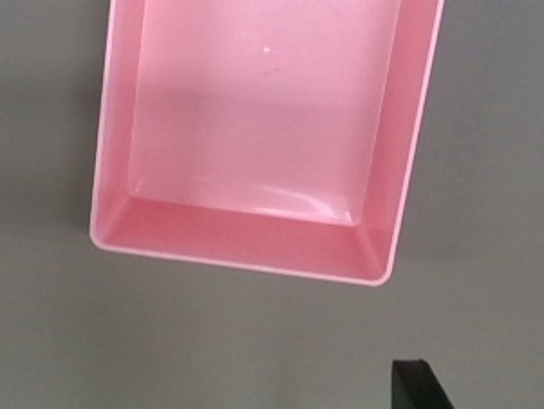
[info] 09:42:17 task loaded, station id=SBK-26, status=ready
Is the spot at pixel x=103, y=192 further back in the scene than the spot at pixel x=425, y=308?
Answer:
No.
Please report the distance between the lens and the spot at pixel x=371, y=158.
Answer:
64.0 centimetres.
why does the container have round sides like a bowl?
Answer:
it doesn't, its sides are straight and meet at rounded corners.
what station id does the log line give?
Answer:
the station id in the log is SBK-26.
Less than 21 centimetres from the camera: is that where the pink bin at x=114, y=44 is?
Answer:
No.
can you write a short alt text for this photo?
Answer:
an empty pink plastic bin sits on a plain grey surface, seen from above.
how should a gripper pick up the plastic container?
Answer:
pinch one wall at the rim
What's the z-distance of the spot at pixel x=373, y=57 from the camera?
Answer:
60.8 centimetres.
